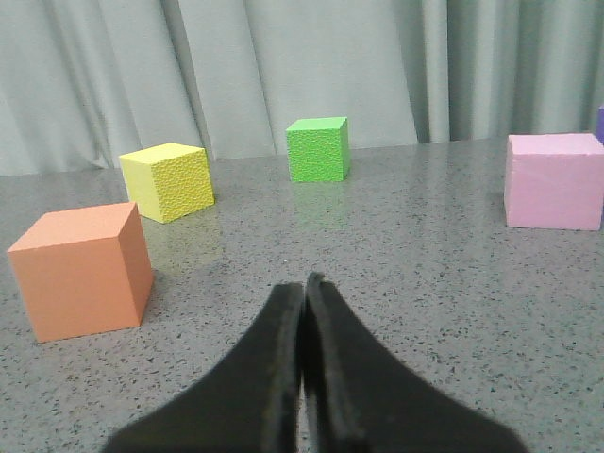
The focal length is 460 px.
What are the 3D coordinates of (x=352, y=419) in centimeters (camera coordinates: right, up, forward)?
(0.7, -2.9, 6.2)

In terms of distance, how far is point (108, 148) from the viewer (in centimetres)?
66.5

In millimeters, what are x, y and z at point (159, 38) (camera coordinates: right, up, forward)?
(-184, 214, 595)

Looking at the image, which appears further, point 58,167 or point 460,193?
point 58,167

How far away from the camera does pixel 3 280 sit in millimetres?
365

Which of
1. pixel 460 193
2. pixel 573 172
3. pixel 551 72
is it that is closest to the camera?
pixel 573 172

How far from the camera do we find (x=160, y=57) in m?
0.60

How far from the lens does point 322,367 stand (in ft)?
0.27

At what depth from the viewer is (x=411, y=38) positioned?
0.60 metres

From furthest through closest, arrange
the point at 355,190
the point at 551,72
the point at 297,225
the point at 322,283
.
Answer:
the point at 551,72, the point at 355,190, the point at 297,225, the point at 322,283

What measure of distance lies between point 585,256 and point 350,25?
0.40 metres

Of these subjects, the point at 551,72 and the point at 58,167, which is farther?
the point at 58,167

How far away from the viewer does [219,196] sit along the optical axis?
505 mm

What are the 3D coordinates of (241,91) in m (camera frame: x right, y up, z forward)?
(-0.081, 0.151, 0.610)

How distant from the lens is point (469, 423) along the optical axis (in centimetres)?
6.2

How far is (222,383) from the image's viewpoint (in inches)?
2.81

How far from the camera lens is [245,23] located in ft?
1.92

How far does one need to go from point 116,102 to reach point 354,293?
0.49 m

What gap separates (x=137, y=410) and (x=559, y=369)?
201 millimetres

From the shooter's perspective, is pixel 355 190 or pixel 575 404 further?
pixel 355 190

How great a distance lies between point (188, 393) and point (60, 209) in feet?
1.69

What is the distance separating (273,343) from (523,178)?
1.039 feet

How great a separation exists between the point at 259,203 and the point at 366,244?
0.15 metres
